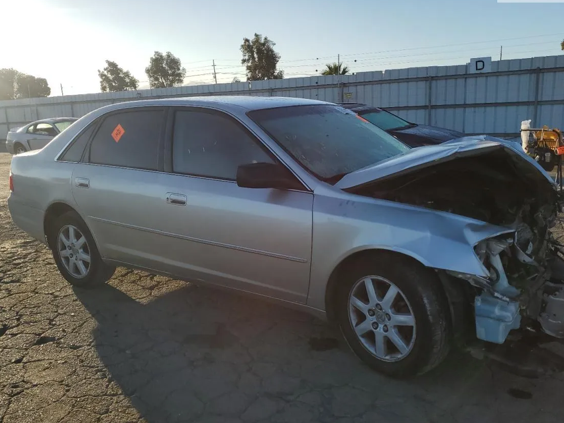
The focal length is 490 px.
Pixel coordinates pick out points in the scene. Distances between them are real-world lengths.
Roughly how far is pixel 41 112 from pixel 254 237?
2971 cm

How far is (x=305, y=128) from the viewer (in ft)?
11.8

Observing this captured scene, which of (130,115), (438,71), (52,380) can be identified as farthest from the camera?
(438,71)

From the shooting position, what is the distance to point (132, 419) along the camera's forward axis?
264 centimetres

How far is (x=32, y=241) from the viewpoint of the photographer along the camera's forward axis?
20.8 ft

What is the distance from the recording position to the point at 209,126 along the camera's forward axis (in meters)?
3.62

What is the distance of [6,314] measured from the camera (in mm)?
4047

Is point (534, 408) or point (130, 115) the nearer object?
point (534, 408)

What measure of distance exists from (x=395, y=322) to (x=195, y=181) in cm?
171

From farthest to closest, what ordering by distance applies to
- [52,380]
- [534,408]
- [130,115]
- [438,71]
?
[438,71] → [130,115] → [52,380] → [534,408]

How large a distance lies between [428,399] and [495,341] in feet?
1.64

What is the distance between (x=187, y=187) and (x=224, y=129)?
50cm

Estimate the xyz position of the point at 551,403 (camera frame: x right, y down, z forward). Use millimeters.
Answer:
(1459, 1041, 2613)

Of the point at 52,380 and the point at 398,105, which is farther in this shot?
the point at 398,105

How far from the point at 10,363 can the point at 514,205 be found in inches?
137

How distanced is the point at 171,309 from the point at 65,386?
1209mm

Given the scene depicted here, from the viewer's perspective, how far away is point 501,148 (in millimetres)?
2789

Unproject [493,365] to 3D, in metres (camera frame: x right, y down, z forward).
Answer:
(1.32, 0.96, 3.01)

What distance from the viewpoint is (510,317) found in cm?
254

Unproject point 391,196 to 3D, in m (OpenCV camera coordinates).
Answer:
(0.67, -0.09, 3.01)

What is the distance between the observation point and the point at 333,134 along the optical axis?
370 centimetres

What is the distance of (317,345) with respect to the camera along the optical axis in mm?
3381

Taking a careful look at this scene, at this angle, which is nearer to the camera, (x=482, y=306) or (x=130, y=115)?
(x=482, y=306)
